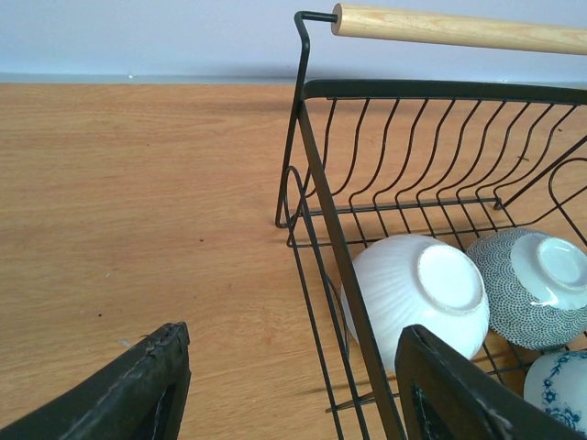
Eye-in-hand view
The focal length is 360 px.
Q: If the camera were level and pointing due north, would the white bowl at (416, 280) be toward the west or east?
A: East.
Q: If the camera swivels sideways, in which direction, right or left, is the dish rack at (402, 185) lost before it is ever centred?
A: Left.
